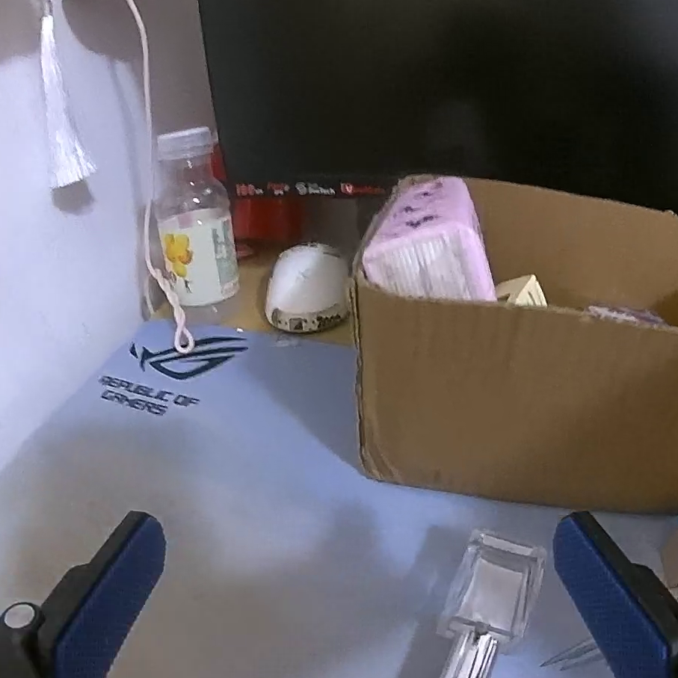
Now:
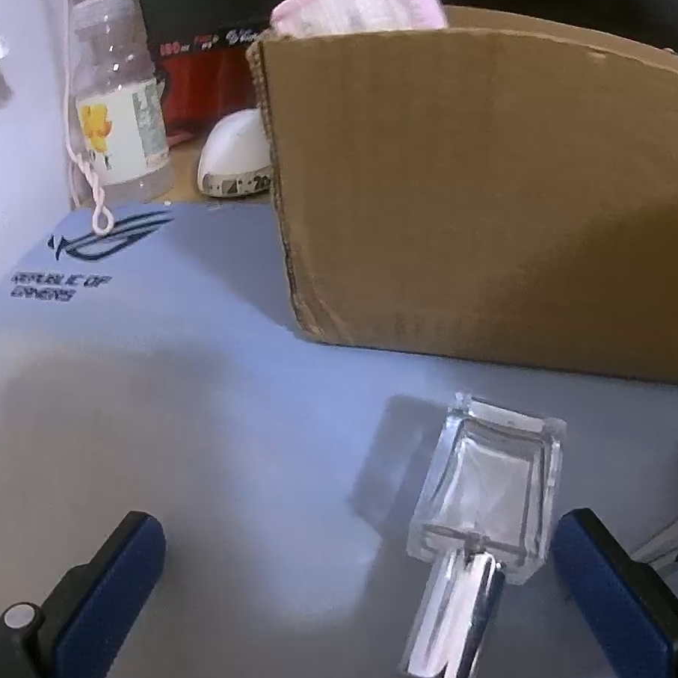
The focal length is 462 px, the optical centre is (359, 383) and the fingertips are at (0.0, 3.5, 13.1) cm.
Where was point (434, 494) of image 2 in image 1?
[457, 595]
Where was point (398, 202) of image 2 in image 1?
[443, 405]
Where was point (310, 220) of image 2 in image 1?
[379, 406]
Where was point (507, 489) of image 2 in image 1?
[505, 592]
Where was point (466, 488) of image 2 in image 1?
[478, 592]
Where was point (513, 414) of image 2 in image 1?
[512, 544]
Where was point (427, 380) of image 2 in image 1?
[457, 513]
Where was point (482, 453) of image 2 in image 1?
[490, 568]
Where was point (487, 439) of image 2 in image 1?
[494, 559]
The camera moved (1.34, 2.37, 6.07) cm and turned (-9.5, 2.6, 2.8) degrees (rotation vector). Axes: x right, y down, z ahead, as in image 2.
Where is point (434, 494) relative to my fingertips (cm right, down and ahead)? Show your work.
Same point in image 1: (457, 595)
Lens distortion: too large to triangulate
Estimated depth ≈ 11.1 cm
Right of the camera = (x − centre x) × depth / focal length = (434 − 359) × 11.1 / 462 = 1.8 cm
Down from the camera = (y − centre y) × depth / focal length = (494 − 383) × 11.1 / 462 = 2.7 cm
Offset = (right, down, depth) − fingertips = (1.8, 2.7, 11.1) − (0.0, 3.5, 13.1) = (1.8, -0.8, -2.0) cm
Is that point where the fingertips would close? maybe
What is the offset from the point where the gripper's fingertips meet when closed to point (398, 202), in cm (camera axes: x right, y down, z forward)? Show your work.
Same point in image 1: (443, 405)
Lens distortion: small
Corrected for the turn = (443, 405) rotated by (9.5, -2.6, -2.8) degrees = (421, 325)
Shift in y = 325 − 202 = 123 px
Pixels from centre = 325 − 383 = -58 px
Depth = (focal length × move down − pixels from centre × move ahead) / shift = (462 × 2.37 − (-58) × 6.07) / 123 = (1094.94 − (-352.06)) / 123 = 1447 / 123 = 11.8 cm
Right of the camera ≈ 1.0 cm
Down from the camera ≈ -4.8 cm
Offset = (right, down, depth) − fingertips = (1.0, -4.8, 11.8) − (0.0, 3.5, 13.1) = (1.0, -8.3, -1.3) cm
Is that point where the fingertips would close? no
